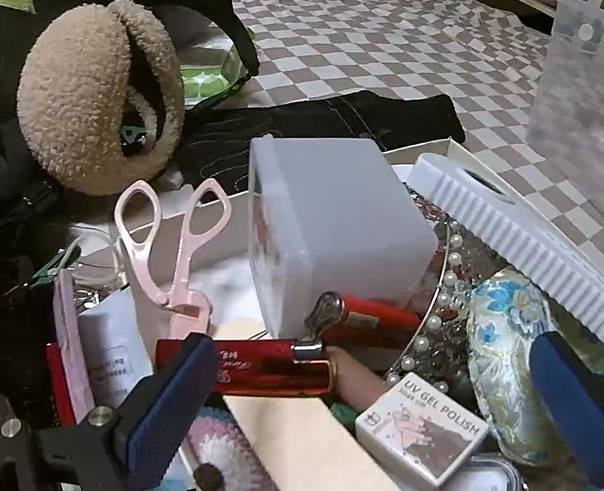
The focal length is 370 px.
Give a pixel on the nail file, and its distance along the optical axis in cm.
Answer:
(326,468), 11.4 cm

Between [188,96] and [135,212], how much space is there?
13.1 cm

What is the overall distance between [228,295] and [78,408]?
0.389 ft

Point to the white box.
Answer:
(424,148)

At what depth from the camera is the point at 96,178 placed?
236 mm

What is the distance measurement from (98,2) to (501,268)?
0.34 meters

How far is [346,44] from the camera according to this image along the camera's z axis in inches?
20.74

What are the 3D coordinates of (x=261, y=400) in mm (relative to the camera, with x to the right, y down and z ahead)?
(-18, 62, 141)

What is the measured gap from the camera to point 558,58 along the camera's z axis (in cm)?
30.7

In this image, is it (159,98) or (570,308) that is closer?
(570,308)

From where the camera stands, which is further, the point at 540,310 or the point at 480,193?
the point at 480,193

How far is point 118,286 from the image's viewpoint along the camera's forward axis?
178 millimetres

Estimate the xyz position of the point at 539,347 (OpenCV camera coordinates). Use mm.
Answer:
(69, 32, 91)

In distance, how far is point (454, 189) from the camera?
158 mm

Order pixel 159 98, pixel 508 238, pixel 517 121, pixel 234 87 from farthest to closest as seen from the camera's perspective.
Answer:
pixel 517 121 → pixel 234 87 → pixel 159 98 → pixel 508 238

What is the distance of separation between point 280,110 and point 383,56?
283mm

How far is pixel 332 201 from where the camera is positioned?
154mm

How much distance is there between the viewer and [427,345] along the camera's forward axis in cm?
14.0

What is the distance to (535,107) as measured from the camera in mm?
373
